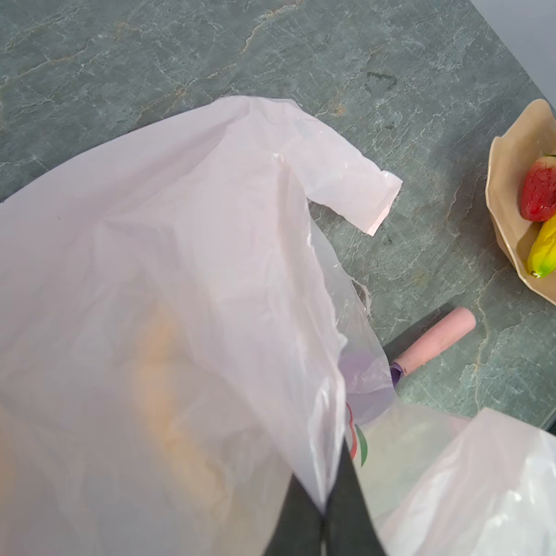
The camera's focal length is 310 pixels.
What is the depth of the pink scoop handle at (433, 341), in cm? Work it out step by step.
Physical span ≈ 9.2 cm
Edges: (400, 366), (471, 313)
Span in the image = √((471 − 400)² + (366 − 313)²) = 89 px
Depth = focal length × physical span / span in the image = 310 × 9.2 / 89 = 32.0 cm
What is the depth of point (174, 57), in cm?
34.3
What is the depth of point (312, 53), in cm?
38.7
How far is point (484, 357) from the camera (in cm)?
33.9
